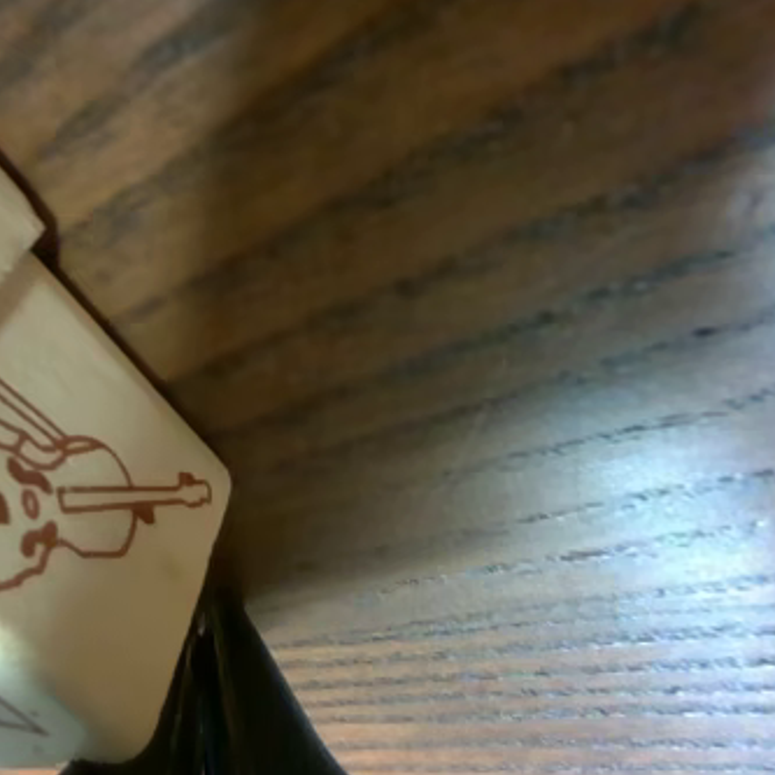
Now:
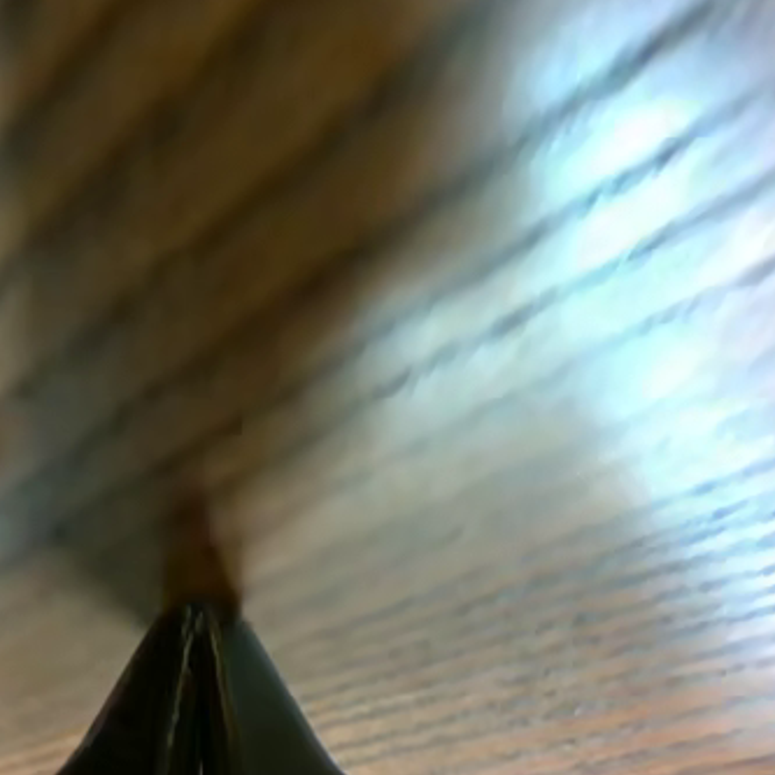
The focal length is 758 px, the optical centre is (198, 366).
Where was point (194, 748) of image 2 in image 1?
on the gripper
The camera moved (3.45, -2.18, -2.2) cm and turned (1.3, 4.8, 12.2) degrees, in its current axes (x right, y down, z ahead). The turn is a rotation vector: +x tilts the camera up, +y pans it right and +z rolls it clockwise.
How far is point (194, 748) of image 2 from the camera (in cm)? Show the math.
In image 1: it moves with the camera, so can't triangulate
Depth by eye ≈ 7.3 cm
